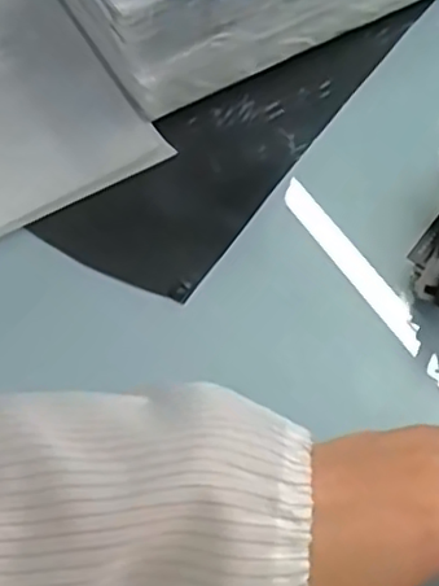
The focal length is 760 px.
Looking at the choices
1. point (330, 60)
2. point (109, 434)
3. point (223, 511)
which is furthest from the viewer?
point (330, 60)

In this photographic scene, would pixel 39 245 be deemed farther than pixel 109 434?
Yes

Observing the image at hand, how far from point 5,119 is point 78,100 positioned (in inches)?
1.83

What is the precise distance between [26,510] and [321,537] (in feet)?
0.353

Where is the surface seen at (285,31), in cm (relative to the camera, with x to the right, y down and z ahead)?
(4.1, -16.1, 45.9)

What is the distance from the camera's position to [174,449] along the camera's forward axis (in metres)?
0.281

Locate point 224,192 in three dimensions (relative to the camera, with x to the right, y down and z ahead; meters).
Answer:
(0.004, -0.068, 0.511)

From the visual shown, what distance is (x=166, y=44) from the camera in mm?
418

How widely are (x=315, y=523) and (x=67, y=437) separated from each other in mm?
99

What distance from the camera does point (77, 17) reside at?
0.497m

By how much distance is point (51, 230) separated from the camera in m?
0.447

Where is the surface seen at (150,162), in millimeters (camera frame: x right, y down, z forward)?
(-40, -76, 446)

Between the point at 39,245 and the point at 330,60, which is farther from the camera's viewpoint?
the point at 330,60

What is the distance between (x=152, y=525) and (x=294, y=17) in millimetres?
317

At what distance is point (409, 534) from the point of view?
267 millimetres

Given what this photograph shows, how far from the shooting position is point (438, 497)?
27.2 cm

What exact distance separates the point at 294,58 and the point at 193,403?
0.270 metres

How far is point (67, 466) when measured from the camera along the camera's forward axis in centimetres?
29.2

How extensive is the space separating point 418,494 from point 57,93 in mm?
345

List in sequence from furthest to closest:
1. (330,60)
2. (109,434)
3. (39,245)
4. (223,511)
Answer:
(330,60)
(39,245)
(109,434)
(223,511)

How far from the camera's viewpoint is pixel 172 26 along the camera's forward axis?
1.348 ft

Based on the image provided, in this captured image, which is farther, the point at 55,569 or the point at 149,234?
the point at 149,234

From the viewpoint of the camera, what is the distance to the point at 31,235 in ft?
1.443
